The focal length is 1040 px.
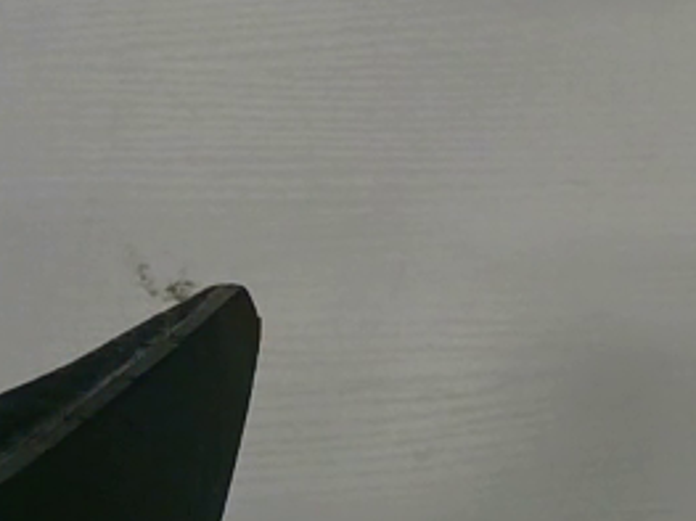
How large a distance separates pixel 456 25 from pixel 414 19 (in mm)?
12

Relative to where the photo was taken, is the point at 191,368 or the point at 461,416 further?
the point at 461,416

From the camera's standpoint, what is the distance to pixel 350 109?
291 millimetres

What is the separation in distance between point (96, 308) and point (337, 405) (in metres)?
0.07

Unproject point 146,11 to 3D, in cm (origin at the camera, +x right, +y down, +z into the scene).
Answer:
(-5.3, -6.8, 28.9)

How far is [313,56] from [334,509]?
13.5cm

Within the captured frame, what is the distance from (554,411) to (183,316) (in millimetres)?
194

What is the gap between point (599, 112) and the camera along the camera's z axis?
11.23 inches

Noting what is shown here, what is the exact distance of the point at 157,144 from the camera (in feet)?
0.98

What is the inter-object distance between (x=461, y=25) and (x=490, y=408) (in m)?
0.11

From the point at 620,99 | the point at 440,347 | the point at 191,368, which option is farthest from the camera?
the point at 440,347

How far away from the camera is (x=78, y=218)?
30.5cm

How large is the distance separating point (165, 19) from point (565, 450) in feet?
0.56

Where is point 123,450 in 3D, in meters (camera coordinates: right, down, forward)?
(-0.022, 0.019, 0.109)

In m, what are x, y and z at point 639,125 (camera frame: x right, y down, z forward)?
(0.083, -0.038, 0.285)

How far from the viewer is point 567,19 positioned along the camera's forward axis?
0.918 ft

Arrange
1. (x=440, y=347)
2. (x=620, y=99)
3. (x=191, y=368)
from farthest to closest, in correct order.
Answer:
(x=440, y=347) > (x=620, y=99) > (x=191, y=368)

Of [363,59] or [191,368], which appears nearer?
[191,368]

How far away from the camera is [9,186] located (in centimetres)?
30.4

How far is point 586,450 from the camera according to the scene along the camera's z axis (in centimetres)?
31.0

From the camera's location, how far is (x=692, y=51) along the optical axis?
279 millimetres

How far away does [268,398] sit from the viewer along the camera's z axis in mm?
313
